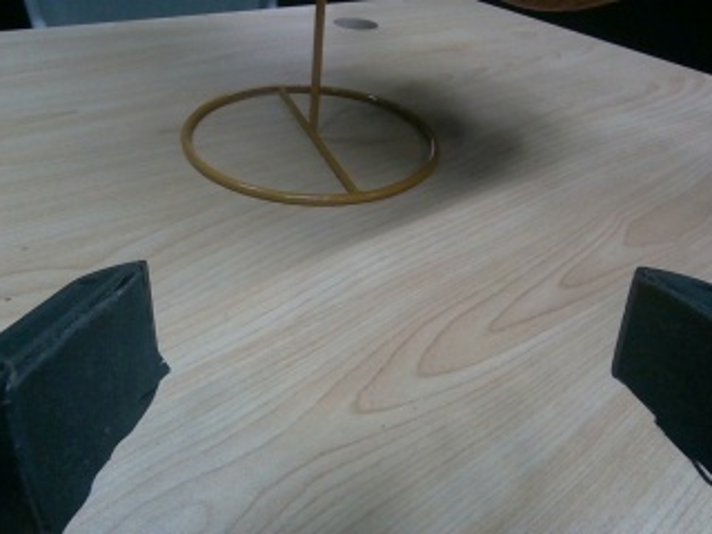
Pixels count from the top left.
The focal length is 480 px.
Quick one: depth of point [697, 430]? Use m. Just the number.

0.077

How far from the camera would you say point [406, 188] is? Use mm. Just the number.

266

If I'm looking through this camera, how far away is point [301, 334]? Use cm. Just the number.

17.9

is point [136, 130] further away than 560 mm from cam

No.

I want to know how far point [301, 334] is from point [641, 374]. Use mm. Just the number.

116

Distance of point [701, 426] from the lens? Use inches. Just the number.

3.0

